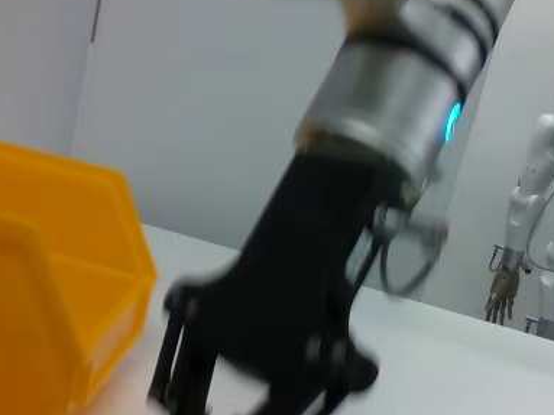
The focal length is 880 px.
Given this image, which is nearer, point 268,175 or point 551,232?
point 268,175

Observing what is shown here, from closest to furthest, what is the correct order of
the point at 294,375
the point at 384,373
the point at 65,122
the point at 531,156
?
1. the point at 294,375
2. the point at 384,373
3. the point at 65,122
4. the point at 531,156

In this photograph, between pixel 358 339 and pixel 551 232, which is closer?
pixel 358 339

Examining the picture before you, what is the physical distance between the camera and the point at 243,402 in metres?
0.54

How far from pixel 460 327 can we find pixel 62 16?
1.507 ft

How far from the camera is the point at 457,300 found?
8.390ft

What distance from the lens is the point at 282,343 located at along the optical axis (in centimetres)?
33.1

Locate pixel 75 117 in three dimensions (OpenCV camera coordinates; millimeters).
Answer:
(-207, -93, 907)

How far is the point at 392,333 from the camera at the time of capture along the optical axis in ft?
2.36

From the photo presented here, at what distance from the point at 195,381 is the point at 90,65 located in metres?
0.61

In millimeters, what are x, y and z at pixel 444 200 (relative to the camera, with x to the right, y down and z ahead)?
(179, -8, 943)

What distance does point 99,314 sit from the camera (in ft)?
1.75

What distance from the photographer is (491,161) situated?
2.46 metres

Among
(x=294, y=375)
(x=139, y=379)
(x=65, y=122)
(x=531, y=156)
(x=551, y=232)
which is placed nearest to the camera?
(x=294, y=375)

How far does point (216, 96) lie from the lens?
2.959 ft

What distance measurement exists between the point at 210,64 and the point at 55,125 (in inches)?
6.53

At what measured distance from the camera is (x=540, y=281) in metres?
1.87

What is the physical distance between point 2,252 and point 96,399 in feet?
0.44

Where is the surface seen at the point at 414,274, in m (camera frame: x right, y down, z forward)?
(0.148, 0.072, 0.952)

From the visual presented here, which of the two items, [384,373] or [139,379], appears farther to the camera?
[384,373]

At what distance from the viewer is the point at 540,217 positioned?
213.5 cm

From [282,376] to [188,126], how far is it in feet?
1.99

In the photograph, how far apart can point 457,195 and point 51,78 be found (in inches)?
71.31
